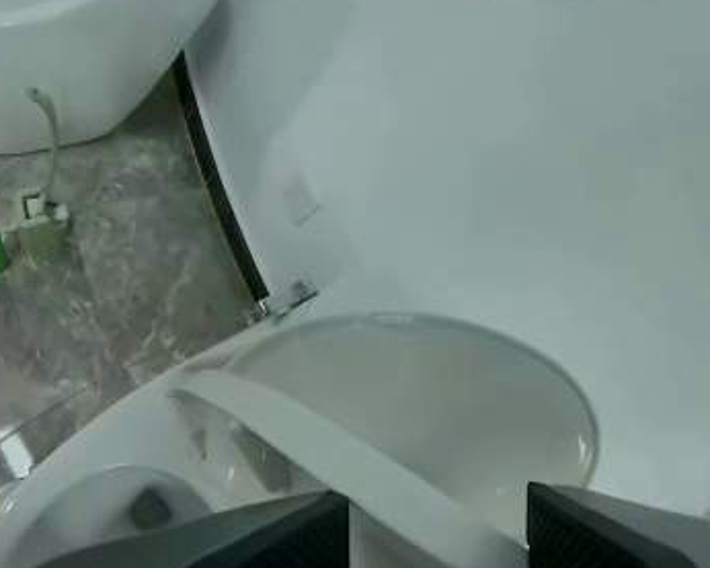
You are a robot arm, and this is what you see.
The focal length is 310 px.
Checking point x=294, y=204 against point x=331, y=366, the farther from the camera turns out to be point x=294, y=204.
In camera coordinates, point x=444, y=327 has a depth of 23 cm.
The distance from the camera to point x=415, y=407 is 25 cm.
